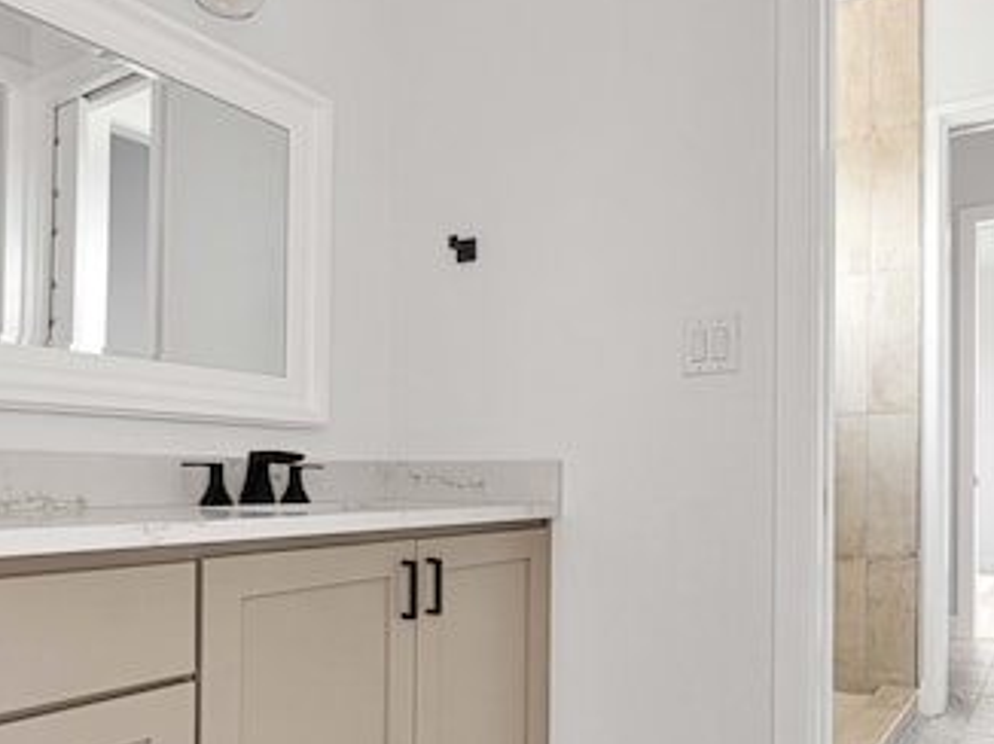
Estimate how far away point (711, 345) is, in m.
1.722
